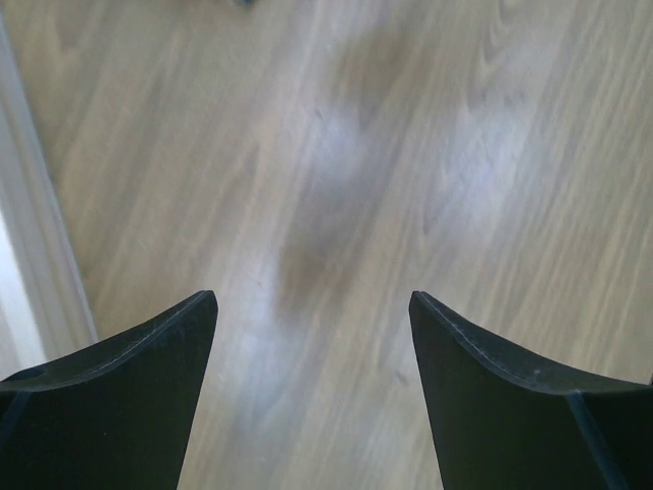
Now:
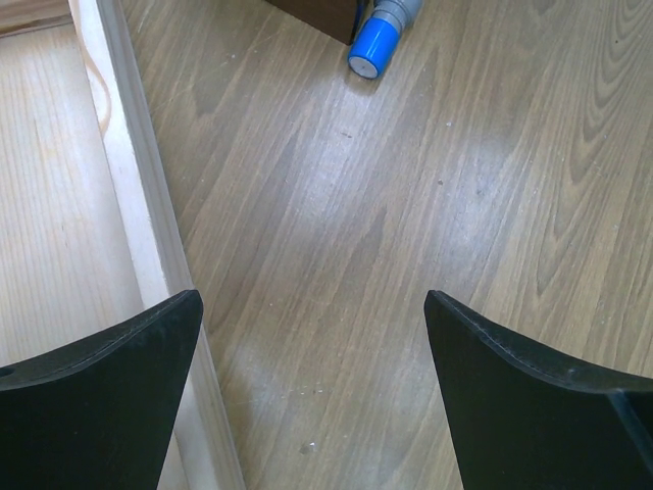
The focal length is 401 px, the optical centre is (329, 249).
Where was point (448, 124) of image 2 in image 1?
[328, 46]
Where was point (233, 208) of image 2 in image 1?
[101, 148]
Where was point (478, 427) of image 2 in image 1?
on the gripper
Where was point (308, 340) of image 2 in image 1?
[180, 281]
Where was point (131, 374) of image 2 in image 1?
on the gripper
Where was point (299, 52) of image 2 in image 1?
out of view
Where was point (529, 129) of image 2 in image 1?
[420, 49]
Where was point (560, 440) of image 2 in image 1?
on the gripper
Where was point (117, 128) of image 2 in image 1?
out of view
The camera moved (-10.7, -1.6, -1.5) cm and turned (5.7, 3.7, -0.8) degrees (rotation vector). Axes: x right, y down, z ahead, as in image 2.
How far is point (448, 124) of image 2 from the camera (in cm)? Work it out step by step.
Match in image 1: (328, 46)
Lens distortion: small
With the camera's turn undone = (328, 46) rotated by (-5.7, -3.7, 0.8) degrees = (305, 93)
Shift in x = 305 - 448 = -143 px
Pixels from centre = 305 - 329 = -24 px
Depth = (focal length * move right - pixels from centre * move ahead) / shift = (401 * (-10.7) - (-24) * (-1.5)) / (-143) = (-4290.7 - 36) / (-143) = -4326.7 / (-143) = 30.3 cm
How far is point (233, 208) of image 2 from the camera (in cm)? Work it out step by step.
Match in image 1: (101, 148)
Lens distortion: small
With the camera's turn undone = (101, 148) rotated by (-5.7, -3.7, 0.8) degrees = (72, 183)
Shift in x = 72 - 233 = -161 px
Pixels from centre = 72 - 329 = -257 px
Depth = (focal length * move right - pixels from centre * move ahead) / shift = (401 * (-10.7) - (-257) * (-1.5)) / (-161) = (-4290.7 - 385.5) / (-161) = -4676.2 / (-161) = 29.0 cm
